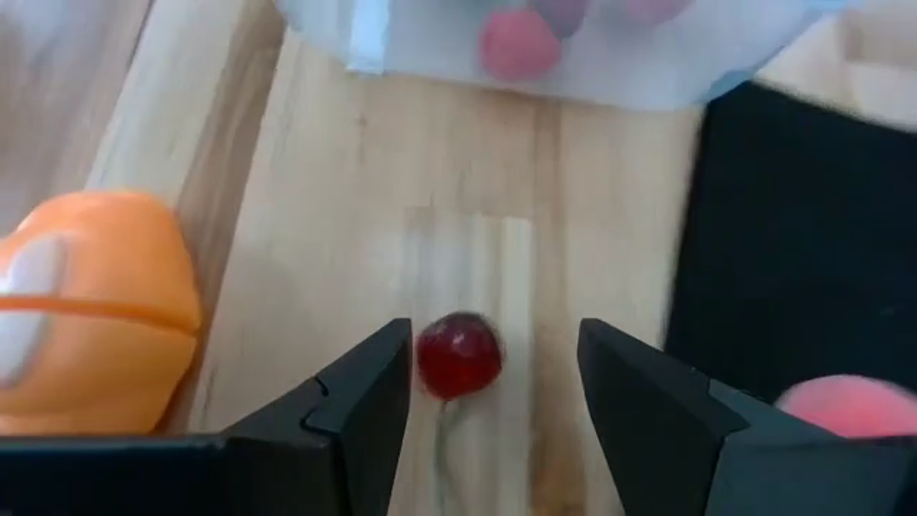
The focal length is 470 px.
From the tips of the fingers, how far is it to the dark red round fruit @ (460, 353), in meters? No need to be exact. 0.01 m
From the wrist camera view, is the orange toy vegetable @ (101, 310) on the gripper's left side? Yes
